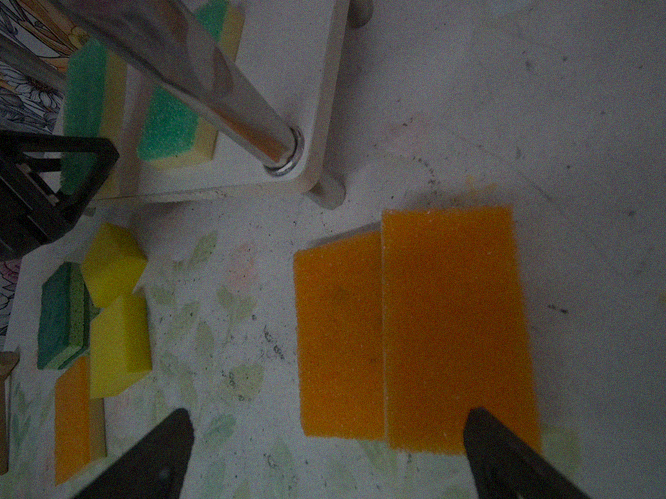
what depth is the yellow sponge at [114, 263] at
0.321 metres.

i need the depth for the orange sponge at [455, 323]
0.139 metres.

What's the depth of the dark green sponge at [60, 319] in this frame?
0.339 metres.

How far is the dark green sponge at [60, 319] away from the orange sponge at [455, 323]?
0.451 metres.

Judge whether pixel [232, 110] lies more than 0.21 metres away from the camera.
No.

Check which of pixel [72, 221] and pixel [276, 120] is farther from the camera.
Pixel [72, 221].

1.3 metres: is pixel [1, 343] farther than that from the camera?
No.

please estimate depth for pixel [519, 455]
0.068 metres.

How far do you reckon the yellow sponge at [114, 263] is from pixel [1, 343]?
0.539 metres.

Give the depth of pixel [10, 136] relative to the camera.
0.173 metres.

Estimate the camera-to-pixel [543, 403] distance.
0.138 metres.

